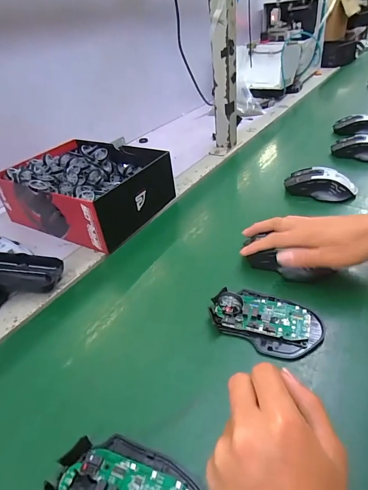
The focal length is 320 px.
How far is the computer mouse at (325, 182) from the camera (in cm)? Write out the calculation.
Endpoints: (285, 179), (356, 193)
Real size ≈ 12.7 cm
Size in pixels = sqrt((356 - 285)^2 + (193 - 179)^2) = 72 px
Depth = focal length * real size / size in pixels = 320 * 12.7 / 72 = 56.4 cm
